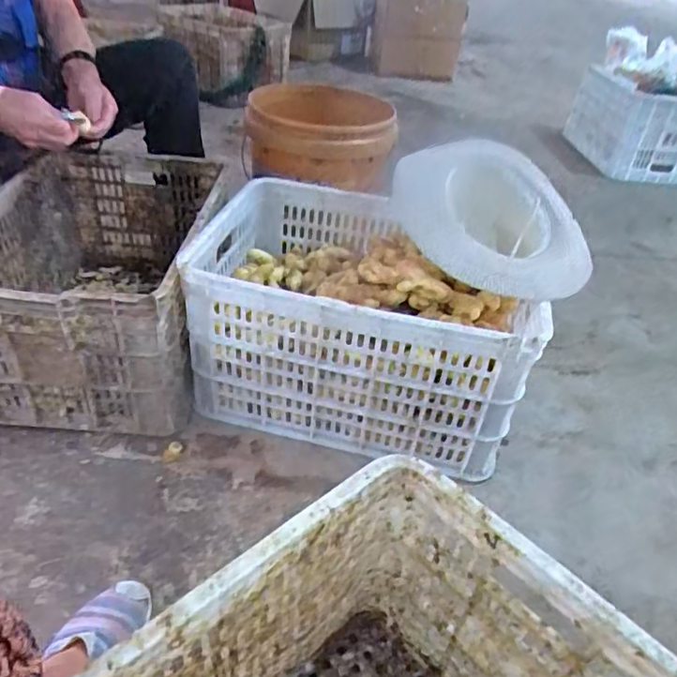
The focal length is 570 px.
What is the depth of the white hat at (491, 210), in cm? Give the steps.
Opposite edges: (421, 150), (569, 297)
Physical span: about 33.3 cm
Span in the image = sqrt((569 - 421)^2 + (297 - 150)^2) = 209 px
Depth = focal length * physical span / span in the image = 570 * 33.3 / 209 = 90.8 cm
